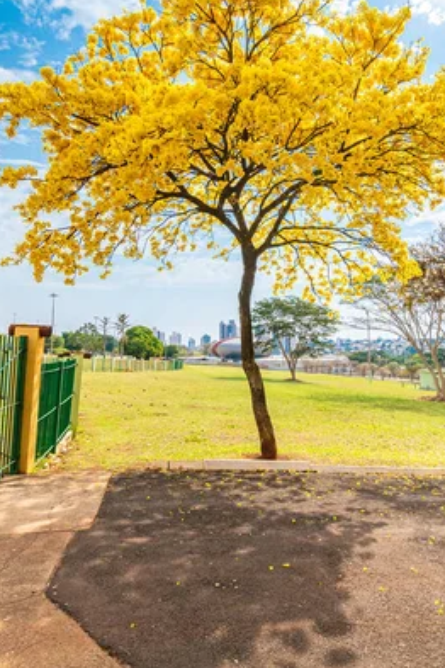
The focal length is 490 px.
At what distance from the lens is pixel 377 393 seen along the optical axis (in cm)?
3615

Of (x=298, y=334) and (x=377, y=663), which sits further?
(x=298, y=334)

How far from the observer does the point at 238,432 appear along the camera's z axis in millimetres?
14344

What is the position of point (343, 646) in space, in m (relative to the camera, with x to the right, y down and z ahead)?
(0.89, 2.24, 3.66)

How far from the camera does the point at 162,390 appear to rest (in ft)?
93.8

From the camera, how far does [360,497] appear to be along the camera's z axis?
7.59 metres

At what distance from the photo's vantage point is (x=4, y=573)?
4667 mm

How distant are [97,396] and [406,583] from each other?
1980 cm

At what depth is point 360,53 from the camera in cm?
892

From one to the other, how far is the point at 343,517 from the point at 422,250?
351 inches

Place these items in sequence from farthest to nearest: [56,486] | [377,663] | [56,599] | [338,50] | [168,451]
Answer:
[168,451], [338,50], [56,486], [56,599], [377,663]

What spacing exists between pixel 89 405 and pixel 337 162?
581 inches

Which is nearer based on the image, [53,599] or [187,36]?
[53,599]

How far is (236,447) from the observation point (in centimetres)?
1177

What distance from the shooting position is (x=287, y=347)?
5591 cm

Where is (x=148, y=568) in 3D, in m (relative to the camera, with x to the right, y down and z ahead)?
(-0.69, 2.21, 4.84)

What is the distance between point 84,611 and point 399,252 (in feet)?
30.4

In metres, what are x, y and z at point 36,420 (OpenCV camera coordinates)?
(-3.08, 1.41, 8.35)

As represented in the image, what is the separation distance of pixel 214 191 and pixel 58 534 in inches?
304

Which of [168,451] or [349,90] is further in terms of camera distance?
[168,451]

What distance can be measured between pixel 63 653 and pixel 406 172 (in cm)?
930

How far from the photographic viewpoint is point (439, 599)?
445 cm

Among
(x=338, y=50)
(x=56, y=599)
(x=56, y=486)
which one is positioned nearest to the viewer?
(x=56, y=599)
